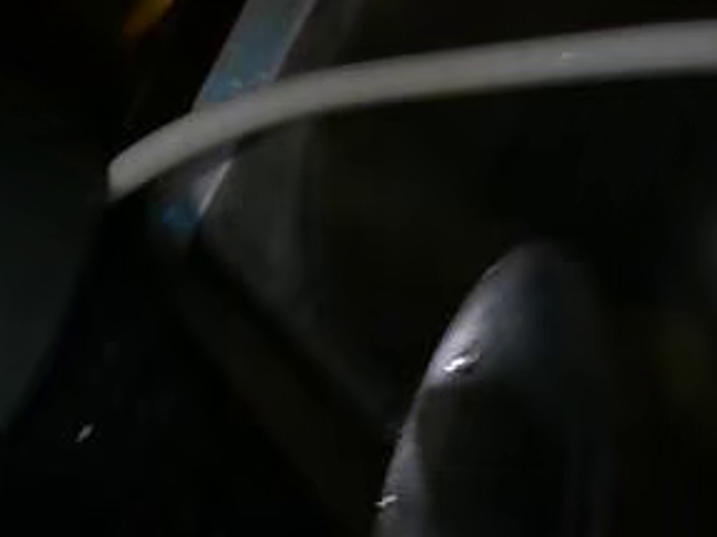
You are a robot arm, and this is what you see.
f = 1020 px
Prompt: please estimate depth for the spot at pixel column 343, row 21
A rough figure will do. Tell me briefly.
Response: The camera sees the spot at pixel column 343, row 21 at a depth of 30 centimetres.

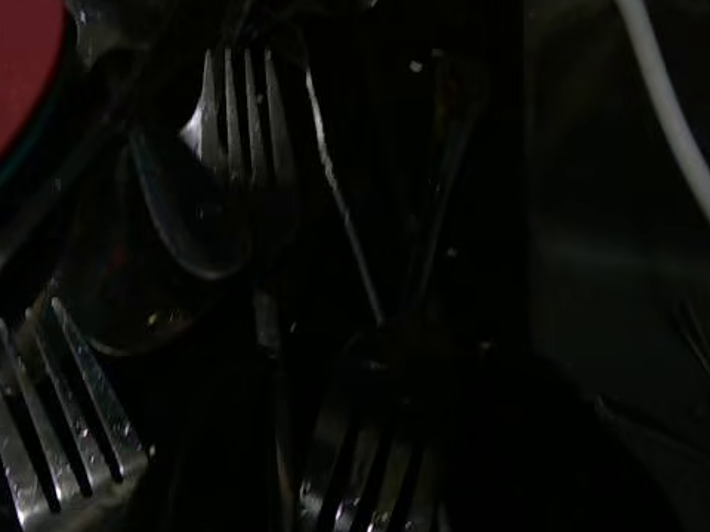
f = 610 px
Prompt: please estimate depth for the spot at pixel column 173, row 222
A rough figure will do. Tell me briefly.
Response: The camera sees the spot at pixel column 173, row 222 at a depth of 14 centimetres.

